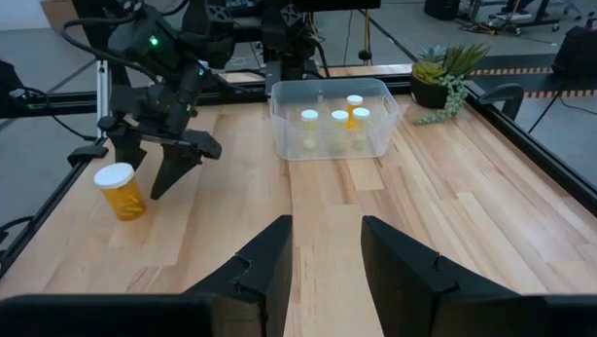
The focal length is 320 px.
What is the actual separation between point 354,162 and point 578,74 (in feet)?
11.352

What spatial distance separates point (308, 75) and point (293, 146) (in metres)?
0.269

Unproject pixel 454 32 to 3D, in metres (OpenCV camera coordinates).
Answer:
(2.015, -1.750, 4.040)

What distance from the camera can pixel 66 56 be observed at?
363.5 centimetres

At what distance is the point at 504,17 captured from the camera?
4042 mm

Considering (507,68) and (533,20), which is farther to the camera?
(533,20)

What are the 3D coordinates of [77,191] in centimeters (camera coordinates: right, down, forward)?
(-33.5, 3.5, 47.6)

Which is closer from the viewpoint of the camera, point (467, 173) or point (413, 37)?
point (467, 173)

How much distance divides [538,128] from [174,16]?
263.1 cm

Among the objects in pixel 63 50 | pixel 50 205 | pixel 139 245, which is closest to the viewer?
pixel 139 245

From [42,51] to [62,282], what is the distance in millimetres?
4729

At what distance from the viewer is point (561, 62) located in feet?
9.365

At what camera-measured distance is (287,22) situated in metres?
0.581

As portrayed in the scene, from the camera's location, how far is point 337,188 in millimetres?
464

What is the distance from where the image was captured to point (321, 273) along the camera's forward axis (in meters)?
0.350

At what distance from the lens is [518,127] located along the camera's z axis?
555 millimetres

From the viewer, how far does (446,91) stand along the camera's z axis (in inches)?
23.88

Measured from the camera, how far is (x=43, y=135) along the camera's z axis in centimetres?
211.2

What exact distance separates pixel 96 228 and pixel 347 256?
0.329 m

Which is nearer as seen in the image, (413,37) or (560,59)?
(560,59)

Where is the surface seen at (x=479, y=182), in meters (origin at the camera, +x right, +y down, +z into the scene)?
(0.271, 0.021, 0.464)

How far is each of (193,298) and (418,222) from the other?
0.410 metres

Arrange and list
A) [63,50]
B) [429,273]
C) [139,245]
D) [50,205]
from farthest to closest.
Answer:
[63,50] > [50,205] > [139,245] > [429,273]
